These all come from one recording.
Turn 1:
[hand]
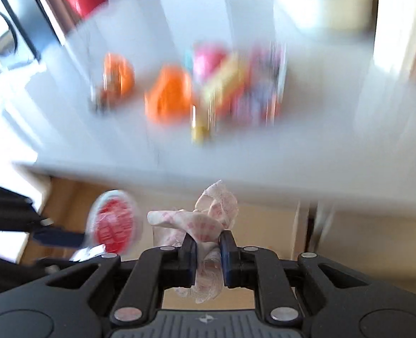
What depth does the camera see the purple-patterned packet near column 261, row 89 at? Somewhere near 244 mm.
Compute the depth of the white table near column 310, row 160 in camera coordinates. Close to 217 mm.
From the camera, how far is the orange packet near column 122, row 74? Looks like 311 mm.
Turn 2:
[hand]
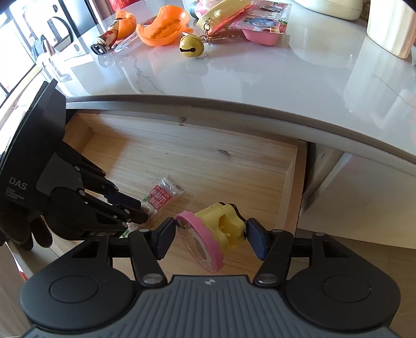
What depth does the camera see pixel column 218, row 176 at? I'd say 266 mm.
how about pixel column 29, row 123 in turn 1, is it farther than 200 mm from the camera Yes.
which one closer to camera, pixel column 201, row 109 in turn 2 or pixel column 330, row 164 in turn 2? Looks like pixel column 201, row 109 in turn 2.
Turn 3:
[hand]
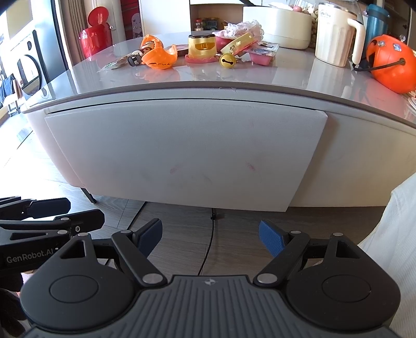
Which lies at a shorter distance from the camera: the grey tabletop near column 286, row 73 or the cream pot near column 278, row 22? The grey tabletop is closer to the camera.
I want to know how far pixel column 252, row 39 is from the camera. That's 239 mm.
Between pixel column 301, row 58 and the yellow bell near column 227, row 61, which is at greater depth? Pixel column 301, row 58 is deeper.
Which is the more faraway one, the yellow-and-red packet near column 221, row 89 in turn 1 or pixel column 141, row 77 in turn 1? The farther one is pixel column 141, row 77 in turn 1.
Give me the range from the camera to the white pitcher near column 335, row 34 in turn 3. It's 257 mm away.
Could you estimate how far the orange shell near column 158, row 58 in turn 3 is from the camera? The depth is 226 mm.
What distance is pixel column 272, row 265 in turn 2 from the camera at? 64 mm, roughly.
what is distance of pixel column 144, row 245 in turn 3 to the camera Pixel column 144, row 245 in turn 3 sits about 93 mm away.
